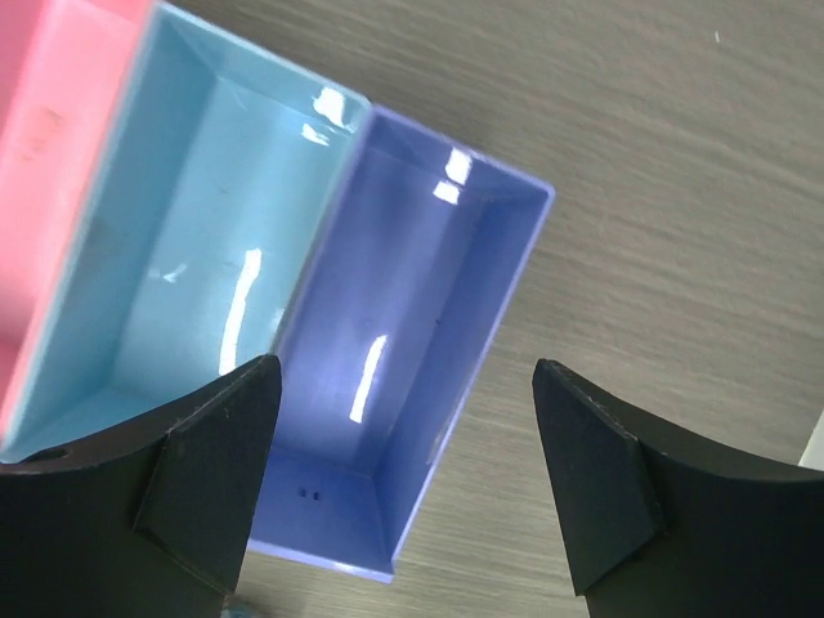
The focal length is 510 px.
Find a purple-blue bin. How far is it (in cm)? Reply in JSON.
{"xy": [410, 277], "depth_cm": 25.3}
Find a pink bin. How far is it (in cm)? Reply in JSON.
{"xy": [67, 50], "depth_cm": 21.6}
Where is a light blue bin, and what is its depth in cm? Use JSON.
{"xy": [236, 142], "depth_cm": 23.1}
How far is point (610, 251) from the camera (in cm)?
26.7
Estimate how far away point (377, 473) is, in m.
0.26
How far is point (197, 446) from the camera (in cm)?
9.4
